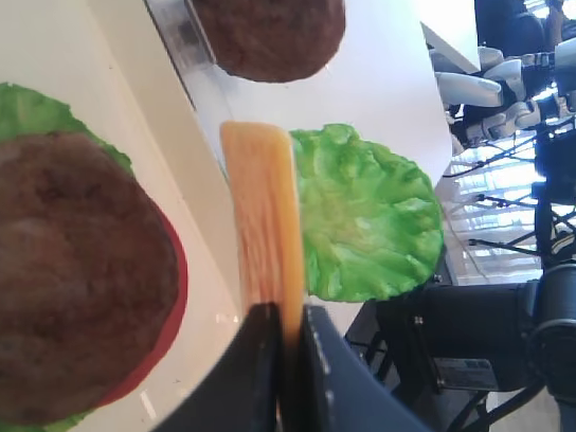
> What's the range from the camera to pixel (x=94, y=89), in m?
It's roughly 0.230 metres from the lens.
> Which lies at the greater depth: pixel (x=568, y=56) or pixel (x=484, y=191)?
Probably pixel (x=484, y=191).
> Order pixel (x=89, y=408) and pixel (x=491, y=30) by distance to the camera: which is closest?
The nearer one is pixel (x=89, y=408).
